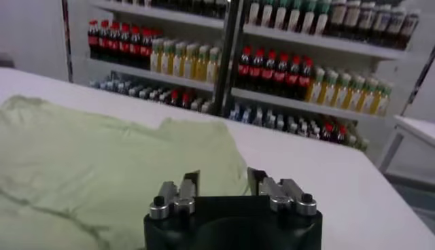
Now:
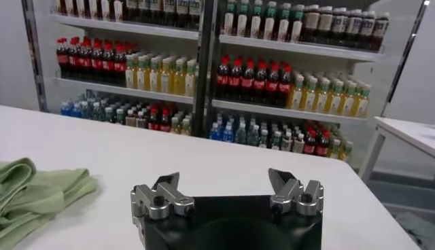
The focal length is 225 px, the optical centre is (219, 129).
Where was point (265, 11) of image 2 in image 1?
[291, 3]
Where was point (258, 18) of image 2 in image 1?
[284, 9]
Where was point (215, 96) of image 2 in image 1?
[234, 85]
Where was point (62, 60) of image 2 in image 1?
[93, 41]
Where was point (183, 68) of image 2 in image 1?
[206, 56]
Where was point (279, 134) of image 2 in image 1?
[295, 126]
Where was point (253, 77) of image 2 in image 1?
[274, 68]
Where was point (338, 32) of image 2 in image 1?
[364, 28]
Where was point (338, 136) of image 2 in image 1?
[354, 133]
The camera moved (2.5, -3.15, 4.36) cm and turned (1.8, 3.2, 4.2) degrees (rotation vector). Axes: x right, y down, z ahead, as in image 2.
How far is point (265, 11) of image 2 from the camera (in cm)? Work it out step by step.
In image 1: (291, 3)
Lens distortion: small
Without the rotation = (291, 3) rotated by (-1.8, -3.2, -4.2) degrees = (267, 10)
Disparity in x = 267 - 265 = 2 px, too small to triangulate
Estimated depth ~ 119.9 cm
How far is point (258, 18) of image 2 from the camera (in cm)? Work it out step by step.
In image 1: (284, 9)
Lens distortion: small
Without the rotation = (284, 9) rotated by (-1.8, -3.2, -4.2) degrees = (261, 16)
Disparity in x = 261 - 258 = 3 px, too small to triangulate
Estimated depth ~ 119.1 cm
